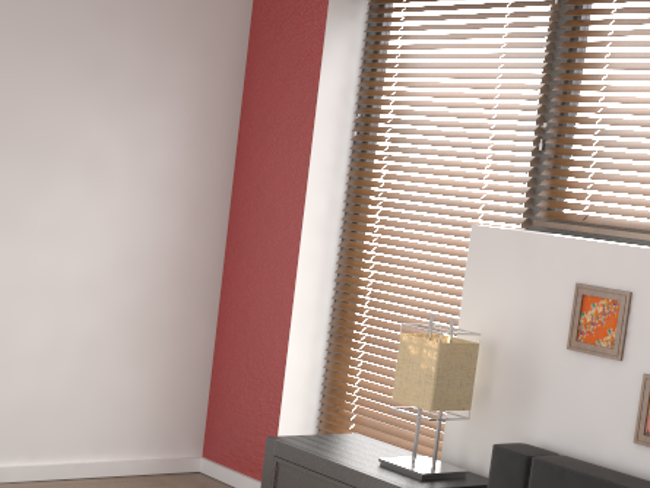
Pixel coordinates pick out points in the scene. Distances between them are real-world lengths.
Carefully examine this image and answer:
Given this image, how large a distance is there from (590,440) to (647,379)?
0.28 meters

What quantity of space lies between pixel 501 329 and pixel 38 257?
185 cm

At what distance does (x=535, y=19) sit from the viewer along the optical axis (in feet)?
14.9

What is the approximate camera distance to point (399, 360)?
4.01m

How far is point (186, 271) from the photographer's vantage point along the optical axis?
17.5ft

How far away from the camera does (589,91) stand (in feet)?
13.9

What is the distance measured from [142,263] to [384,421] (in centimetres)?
118

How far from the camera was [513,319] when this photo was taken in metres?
4.06

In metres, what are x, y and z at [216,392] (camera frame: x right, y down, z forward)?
(-0.46, 0.63, 5.44)

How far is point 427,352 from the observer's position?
391cm

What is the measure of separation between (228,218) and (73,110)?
85 cm

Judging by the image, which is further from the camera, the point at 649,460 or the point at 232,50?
the point at 232,50

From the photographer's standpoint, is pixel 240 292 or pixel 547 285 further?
pixel 240 292

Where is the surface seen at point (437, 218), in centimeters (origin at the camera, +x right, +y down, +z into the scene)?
(41, -9, 476)

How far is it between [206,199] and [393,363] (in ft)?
3.59

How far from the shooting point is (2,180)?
4789 millimetres

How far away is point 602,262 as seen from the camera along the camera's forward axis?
381 cm

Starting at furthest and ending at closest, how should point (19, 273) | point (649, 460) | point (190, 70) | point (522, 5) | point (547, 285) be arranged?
point (190, 70), point (19, 273), point (522, 5), point (547, 285), point (649, 460)

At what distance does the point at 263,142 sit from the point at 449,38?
947mm

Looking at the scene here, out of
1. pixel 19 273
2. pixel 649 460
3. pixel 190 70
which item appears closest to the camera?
pixel 649 460

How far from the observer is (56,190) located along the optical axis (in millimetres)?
4930

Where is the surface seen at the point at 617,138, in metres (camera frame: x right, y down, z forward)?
(0.94, -0.34, 4.22)

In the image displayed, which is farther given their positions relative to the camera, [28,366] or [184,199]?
[184,199]
